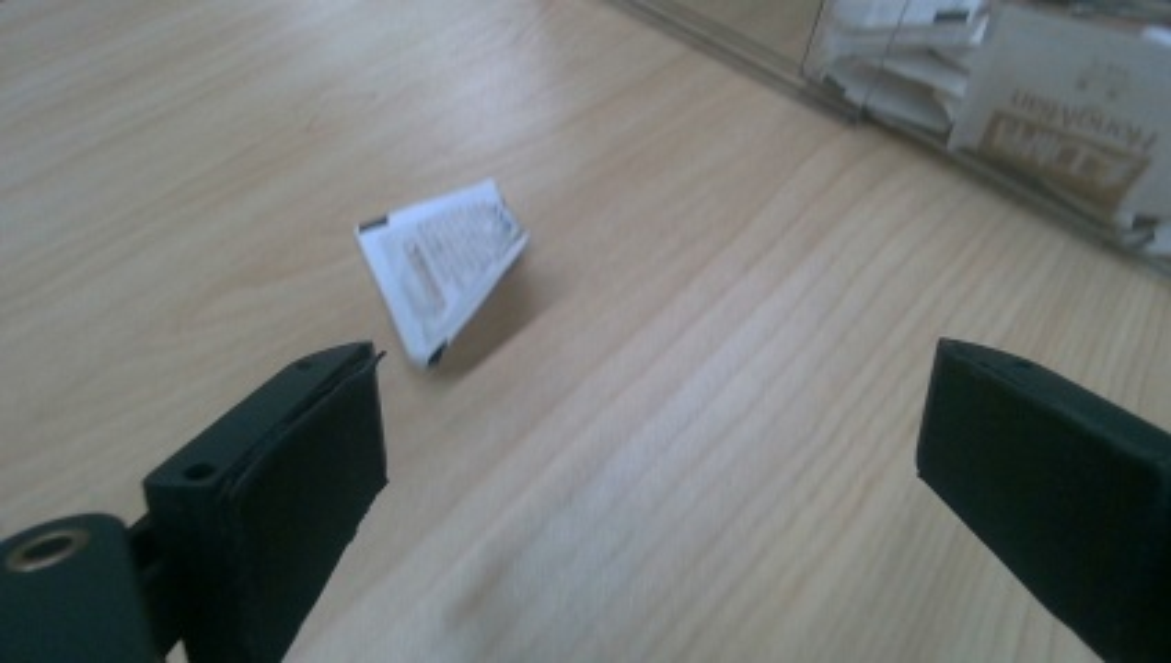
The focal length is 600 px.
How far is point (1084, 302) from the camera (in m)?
0.18
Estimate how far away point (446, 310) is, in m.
0.17
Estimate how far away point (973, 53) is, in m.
0.18
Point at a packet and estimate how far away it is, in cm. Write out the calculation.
Pixel: (446, 269)
Opposite edges: (385, 300), (525, 239)
Span in pixels = sqrt((525 - 385)^2 + (300 - 239)^2) = 153 px
Real span ≈ 4.6 cm
Depth = focal length * real span / span in pixels = 600 * 4.6 / 153 = 18.0 cm
